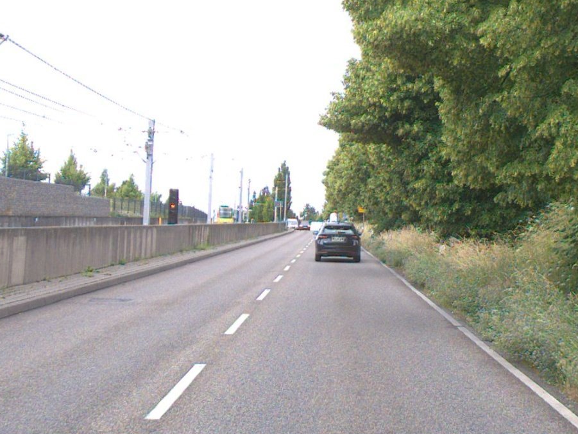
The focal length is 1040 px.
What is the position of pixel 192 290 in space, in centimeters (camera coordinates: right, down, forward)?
(-209, 152, 2261)

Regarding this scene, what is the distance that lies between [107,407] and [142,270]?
19.1m

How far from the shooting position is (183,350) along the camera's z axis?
481 inches

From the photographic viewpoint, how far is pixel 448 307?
758 inches

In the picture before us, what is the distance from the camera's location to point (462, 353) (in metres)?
12.3

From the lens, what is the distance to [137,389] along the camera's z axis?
9.44m

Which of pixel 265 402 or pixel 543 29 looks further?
pixel 543 29

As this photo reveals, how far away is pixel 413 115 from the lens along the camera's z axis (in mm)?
29918

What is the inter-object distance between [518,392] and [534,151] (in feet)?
22.7

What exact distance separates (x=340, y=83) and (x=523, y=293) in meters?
18.0

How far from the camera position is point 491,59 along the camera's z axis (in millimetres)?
16159

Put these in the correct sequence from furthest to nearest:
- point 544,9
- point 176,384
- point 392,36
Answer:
point 392,36, point 544,9, point 176,384

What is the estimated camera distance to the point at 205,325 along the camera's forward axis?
15.2m

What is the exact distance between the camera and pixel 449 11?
15.9 meters

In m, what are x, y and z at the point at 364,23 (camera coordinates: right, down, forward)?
(1.20, -2.94, 16.51)

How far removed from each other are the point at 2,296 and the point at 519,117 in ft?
29.3

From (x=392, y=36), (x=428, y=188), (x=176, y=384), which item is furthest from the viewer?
(x=428, y=188)

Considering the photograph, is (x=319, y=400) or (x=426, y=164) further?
(x=426, y=164)

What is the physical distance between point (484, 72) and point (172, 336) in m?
7.23

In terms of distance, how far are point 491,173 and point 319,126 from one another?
39.9 ft

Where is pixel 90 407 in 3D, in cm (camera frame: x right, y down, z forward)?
(-162, 149, 859)

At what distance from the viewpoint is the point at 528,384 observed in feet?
32.6

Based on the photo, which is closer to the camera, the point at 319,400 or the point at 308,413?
the point at 308,413
